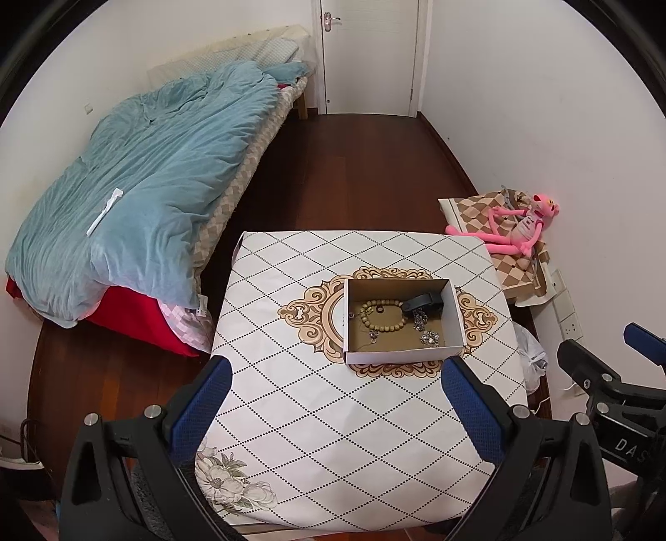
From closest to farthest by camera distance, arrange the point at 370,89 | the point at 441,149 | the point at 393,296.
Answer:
the point at 393,296
the point at 441,149
the point at 370,89

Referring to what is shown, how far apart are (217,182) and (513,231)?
1008 mm

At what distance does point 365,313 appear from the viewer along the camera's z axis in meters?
0.441

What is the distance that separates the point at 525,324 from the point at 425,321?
0.723 m

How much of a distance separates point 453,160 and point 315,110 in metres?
1.383

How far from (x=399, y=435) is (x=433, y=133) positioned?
2143mm

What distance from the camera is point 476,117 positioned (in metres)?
1.056

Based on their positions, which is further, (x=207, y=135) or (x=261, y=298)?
(x=207, y=135)

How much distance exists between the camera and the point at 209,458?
30.5cm

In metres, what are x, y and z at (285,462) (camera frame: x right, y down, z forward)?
(-0.075, 0.270, 0.312)

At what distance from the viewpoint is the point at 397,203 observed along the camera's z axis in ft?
4.225

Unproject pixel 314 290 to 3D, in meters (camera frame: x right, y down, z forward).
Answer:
(-0.038, 0.014, 0.478)

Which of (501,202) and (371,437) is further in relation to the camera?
(501,202)

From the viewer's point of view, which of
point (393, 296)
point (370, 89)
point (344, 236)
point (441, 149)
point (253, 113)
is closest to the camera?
point (393, 296)

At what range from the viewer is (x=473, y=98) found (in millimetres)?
1024

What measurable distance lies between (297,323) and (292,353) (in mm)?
55

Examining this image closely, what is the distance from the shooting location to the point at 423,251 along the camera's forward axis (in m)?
0.524

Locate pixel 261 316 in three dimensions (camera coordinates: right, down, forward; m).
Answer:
(-0.133, 0.060, 0.449)

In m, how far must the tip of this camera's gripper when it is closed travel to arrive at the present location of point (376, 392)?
0.285

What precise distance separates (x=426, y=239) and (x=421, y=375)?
302 millimetres

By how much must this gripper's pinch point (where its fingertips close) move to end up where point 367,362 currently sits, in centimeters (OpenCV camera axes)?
(5.1, 9.1, 25.6)

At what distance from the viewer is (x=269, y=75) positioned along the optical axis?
1.124 meters

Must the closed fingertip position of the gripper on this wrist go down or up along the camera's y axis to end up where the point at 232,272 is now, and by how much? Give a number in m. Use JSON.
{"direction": "up", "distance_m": 0.057}

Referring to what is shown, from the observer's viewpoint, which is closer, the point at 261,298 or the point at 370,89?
the point at 261,298

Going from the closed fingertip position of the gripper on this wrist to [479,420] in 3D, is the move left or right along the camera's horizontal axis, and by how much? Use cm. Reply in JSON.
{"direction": "right", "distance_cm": 5.2}

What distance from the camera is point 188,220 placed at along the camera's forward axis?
1.557ft

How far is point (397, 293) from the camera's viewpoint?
43.2 cm
